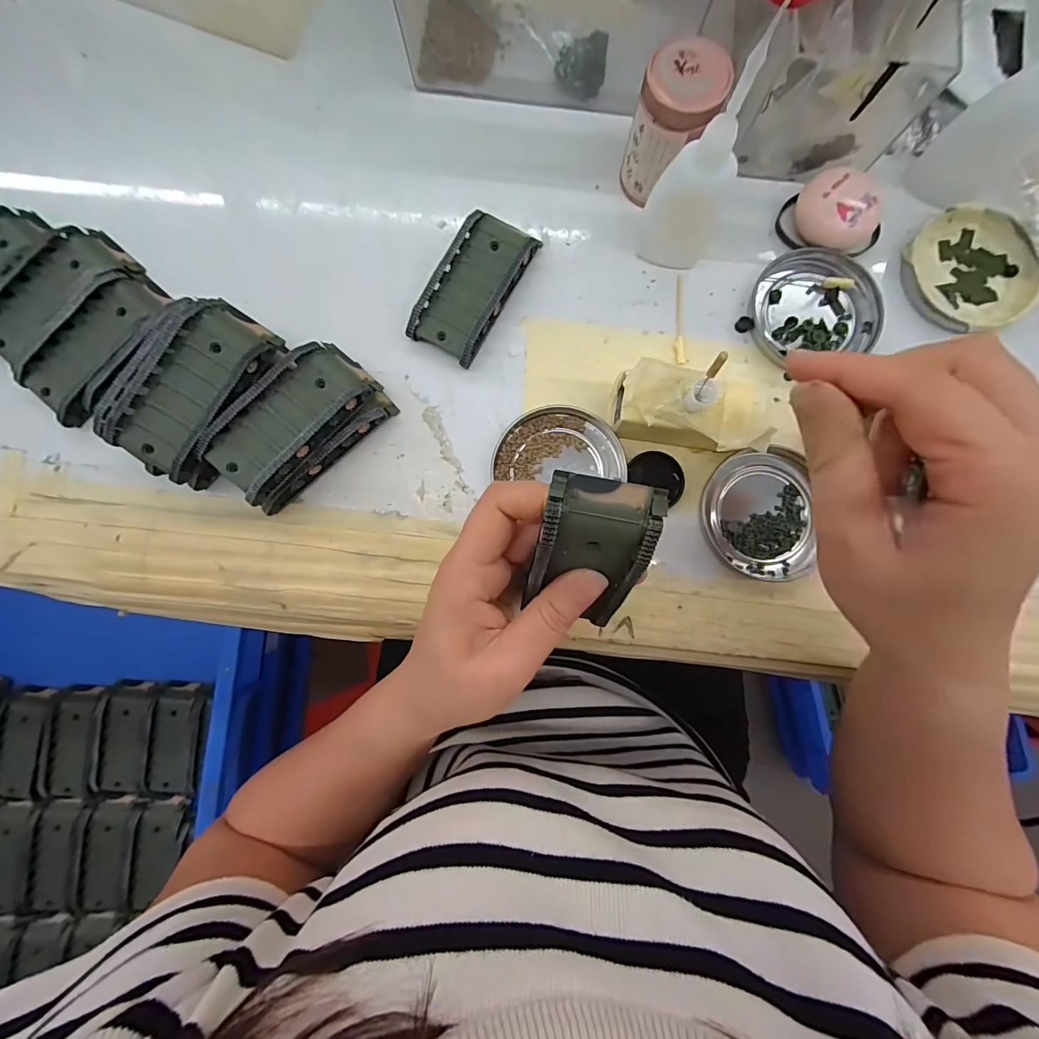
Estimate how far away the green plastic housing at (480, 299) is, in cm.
27.6
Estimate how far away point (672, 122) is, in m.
0.239
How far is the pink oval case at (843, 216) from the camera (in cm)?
27.6
